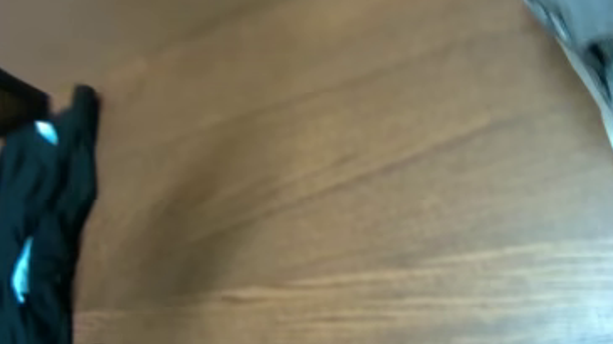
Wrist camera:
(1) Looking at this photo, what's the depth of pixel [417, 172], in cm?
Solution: Close to 50.0 centimeters.
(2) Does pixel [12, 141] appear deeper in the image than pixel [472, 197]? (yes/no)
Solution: yes
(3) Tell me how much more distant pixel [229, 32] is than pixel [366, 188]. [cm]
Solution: Estimated 21.8 centimeters.
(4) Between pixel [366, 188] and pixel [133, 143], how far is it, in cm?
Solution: They're about 38.0 centimeters apart.
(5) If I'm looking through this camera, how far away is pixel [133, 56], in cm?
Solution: I'd say 84.9 centimeters.
